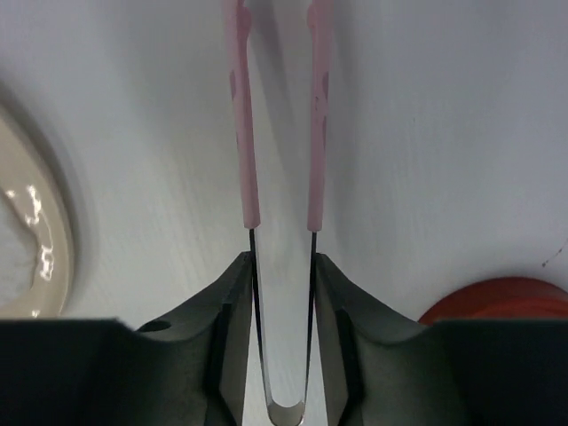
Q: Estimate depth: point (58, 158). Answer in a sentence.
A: Point (58, 158) sits about 173 mm away.
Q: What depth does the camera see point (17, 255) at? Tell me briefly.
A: Roughly 183 mm.
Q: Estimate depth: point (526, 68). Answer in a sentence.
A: Its depth is about 158 mm.
